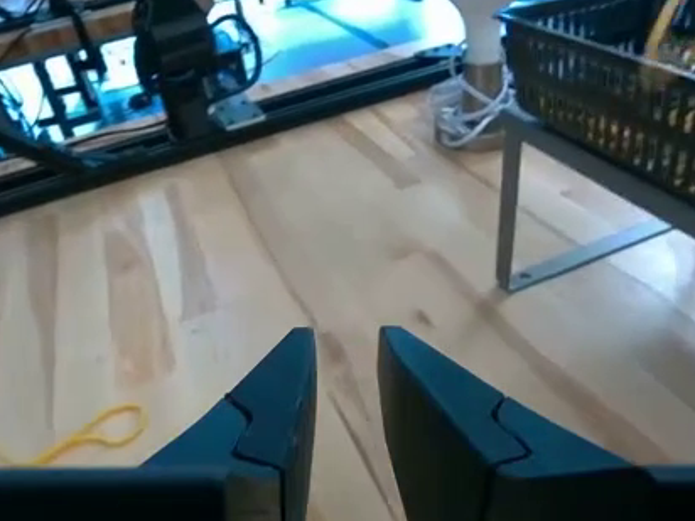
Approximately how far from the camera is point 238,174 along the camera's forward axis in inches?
23.39

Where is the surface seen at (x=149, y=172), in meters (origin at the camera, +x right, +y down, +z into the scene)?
(-0.231, -0.102, 0.625)

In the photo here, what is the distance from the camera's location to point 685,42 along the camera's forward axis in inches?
12.01

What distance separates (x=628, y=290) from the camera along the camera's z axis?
0.394m

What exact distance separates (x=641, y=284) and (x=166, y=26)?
48.6 centimetres

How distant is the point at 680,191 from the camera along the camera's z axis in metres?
0.232

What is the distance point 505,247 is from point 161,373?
25.2 cm

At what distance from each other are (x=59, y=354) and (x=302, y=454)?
0.387m

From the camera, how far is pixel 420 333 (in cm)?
38.1

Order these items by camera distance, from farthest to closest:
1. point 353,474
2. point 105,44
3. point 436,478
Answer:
point 105,44
point 353,474
point 436,478

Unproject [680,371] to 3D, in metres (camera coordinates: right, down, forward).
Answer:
(0.195, 0.065, 0.336)

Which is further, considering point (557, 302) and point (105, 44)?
point (105, 44)

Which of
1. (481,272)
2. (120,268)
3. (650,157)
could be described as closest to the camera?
(650,157)

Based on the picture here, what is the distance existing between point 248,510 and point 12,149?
2.110ft

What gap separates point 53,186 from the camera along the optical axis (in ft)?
1.953

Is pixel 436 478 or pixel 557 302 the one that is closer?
pixel 436 478

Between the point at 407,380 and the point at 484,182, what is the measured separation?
18.09 inches

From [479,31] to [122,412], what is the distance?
455 mm

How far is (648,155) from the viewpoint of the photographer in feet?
0.786

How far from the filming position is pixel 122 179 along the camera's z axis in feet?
2.036

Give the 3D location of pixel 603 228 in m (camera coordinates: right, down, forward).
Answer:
(0.201, -0.025, 0.451)

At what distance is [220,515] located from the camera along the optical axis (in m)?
0.033

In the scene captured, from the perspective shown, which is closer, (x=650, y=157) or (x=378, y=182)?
(x=650, y=157)
